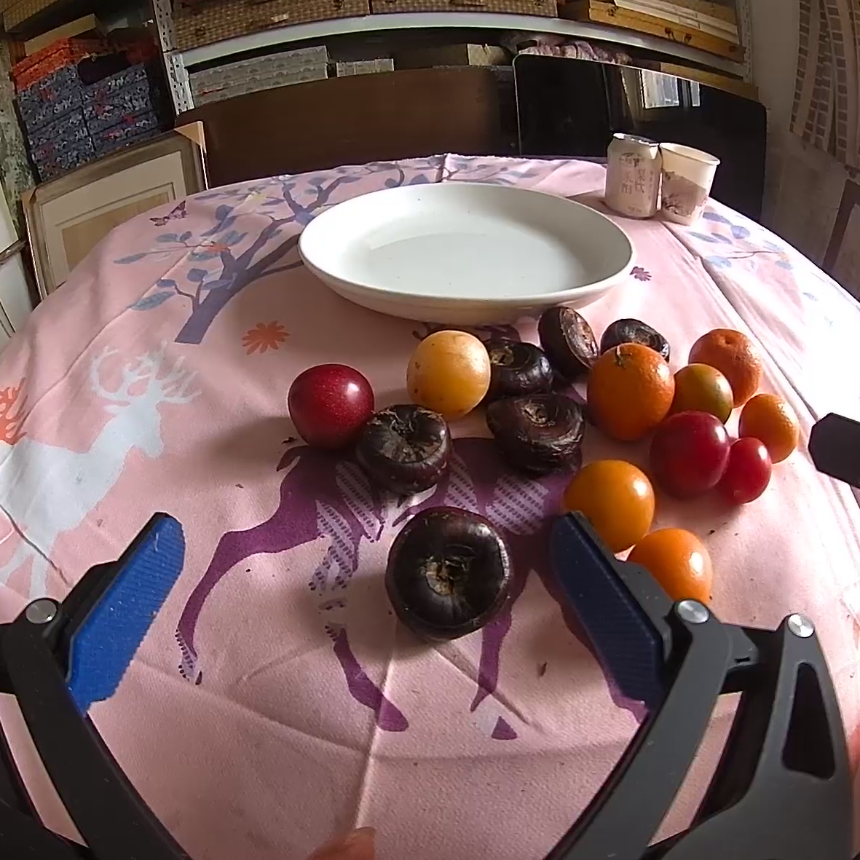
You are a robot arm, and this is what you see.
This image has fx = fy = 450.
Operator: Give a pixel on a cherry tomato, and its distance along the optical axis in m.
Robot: (746, 469), 0.141 meters
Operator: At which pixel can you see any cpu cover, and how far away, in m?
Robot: can't see any cpu cover
